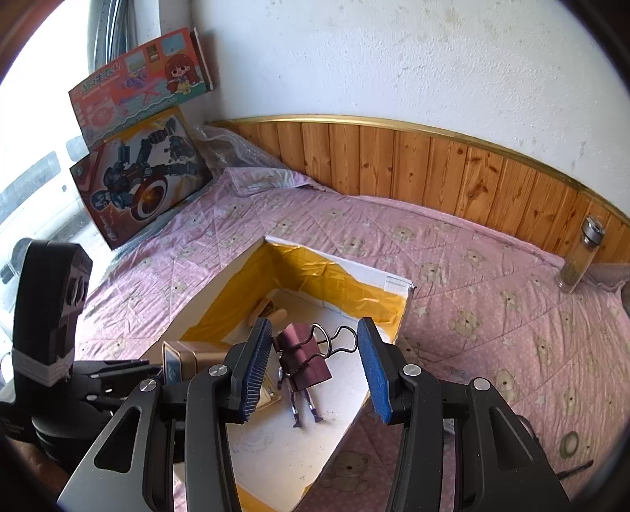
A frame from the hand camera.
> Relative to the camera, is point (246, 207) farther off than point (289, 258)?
Yes
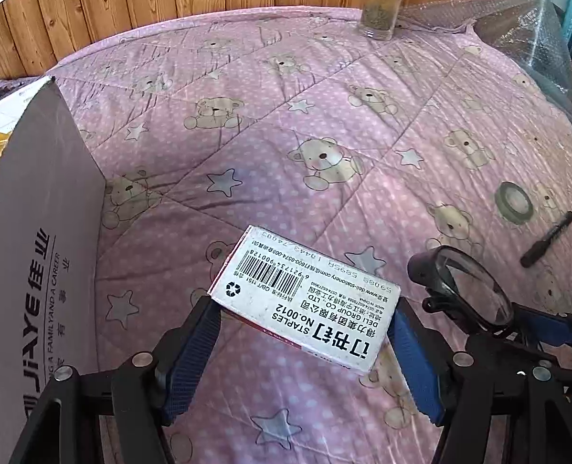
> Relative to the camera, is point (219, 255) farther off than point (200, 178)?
No
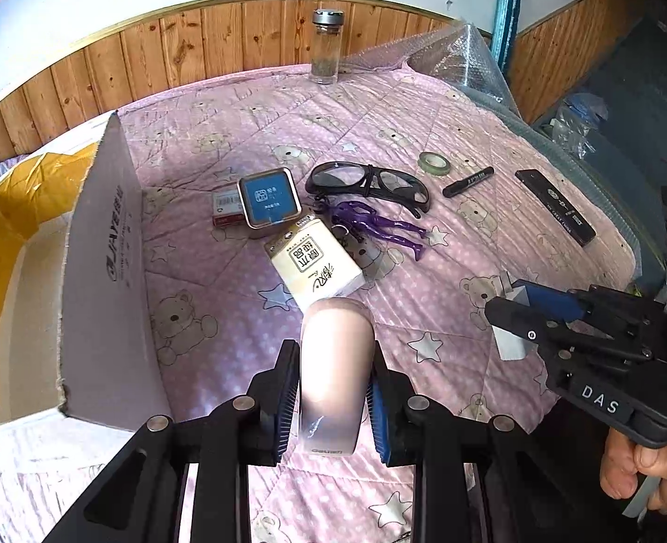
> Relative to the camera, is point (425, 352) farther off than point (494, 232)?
No
